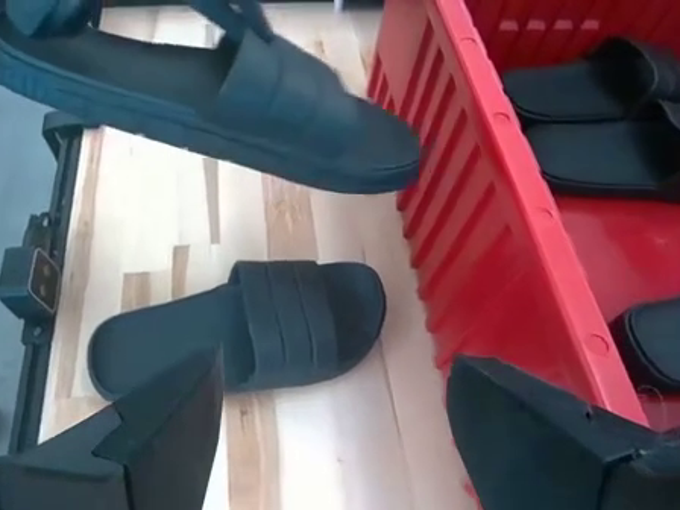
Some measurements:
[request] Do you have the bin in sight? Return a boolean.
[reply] True
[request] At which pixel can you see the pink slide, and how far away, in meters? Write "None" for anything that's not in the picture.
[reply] None
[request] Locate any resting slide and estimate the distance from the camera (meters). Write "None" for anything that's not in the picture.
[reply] (x=240, y=328), 0.381 m
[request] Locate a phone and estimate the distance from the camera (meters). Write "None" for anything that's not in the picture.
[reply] None
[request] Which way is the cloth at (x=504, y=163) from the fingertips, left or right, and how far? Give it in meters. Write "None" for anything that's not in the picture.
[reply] None
